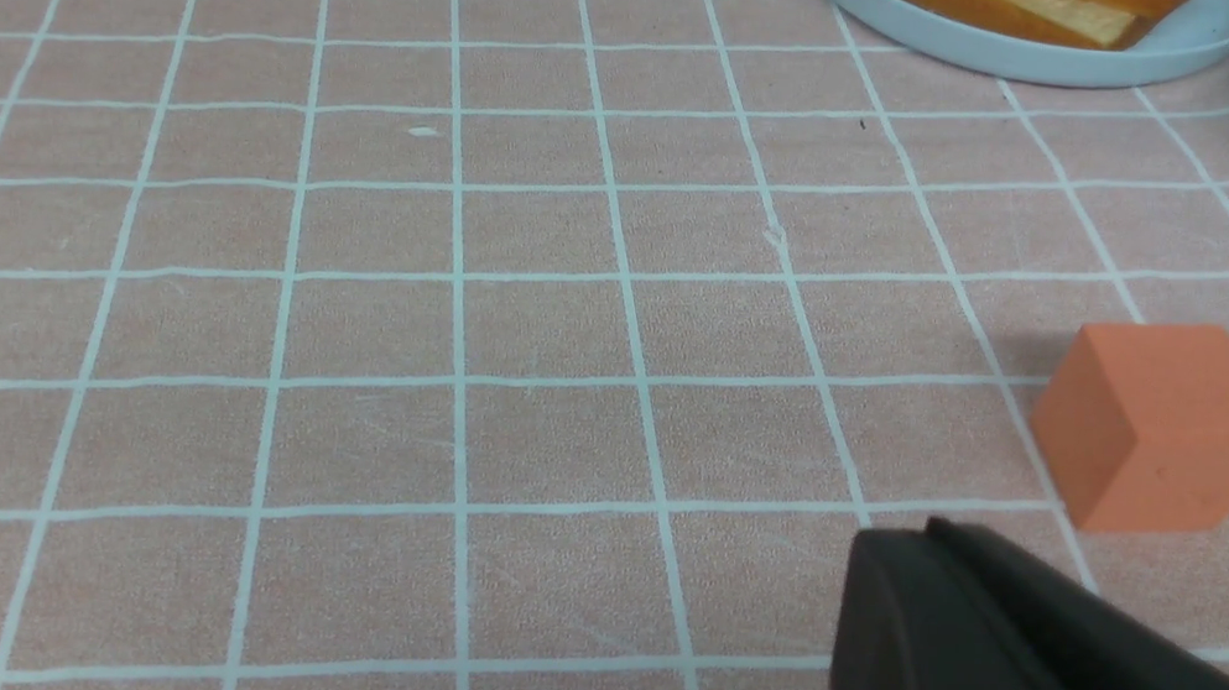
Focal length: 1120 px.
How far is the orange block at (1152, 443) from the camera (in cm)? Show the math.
True span ~ 4.9 cm
Opposite edges: (1152, 324), (1152, 532)
Span in pixels = 532 - 324 = 208 px
Depth = focal length * true span / span in pixels = 1120 * 4.9 / 208 = 26.4 cm
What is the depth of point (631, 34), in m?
0.405
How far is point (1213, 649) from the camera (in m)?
0.248
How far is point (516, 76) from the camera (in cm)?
38.5
